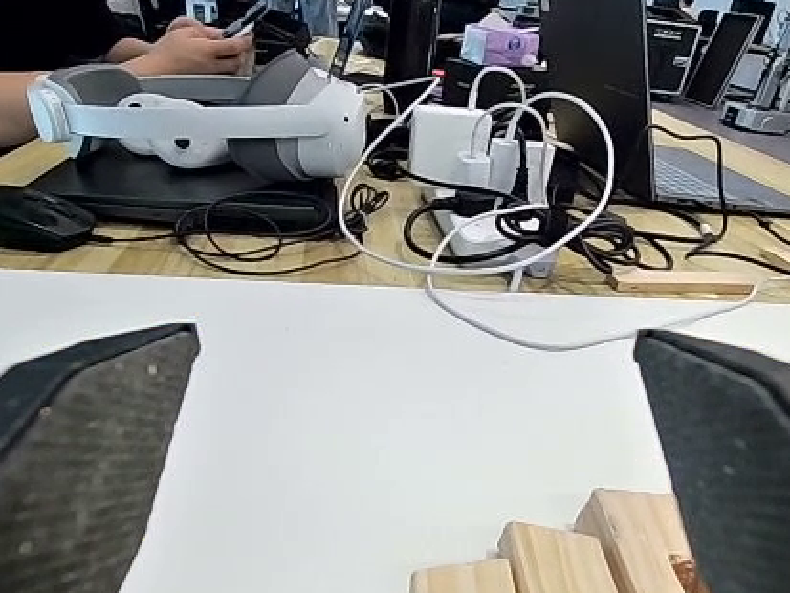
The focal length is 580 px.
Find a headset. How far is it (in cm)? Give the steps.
Position in the image: (291, 121)
Edges: (41, 134), (365, 110)
Size in the image = sqrt((365 - 41)^2 + (134 - 110)^2) = 325 px
Physical size ≈ 26.8 cm
Depth = focal length * physical size / size in the image = 580 * 26.8 / 325 = 47.8 cm
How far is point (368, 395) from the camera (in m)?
0.311
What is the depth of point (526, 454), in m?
0.286
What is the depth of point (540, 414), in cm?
31.6
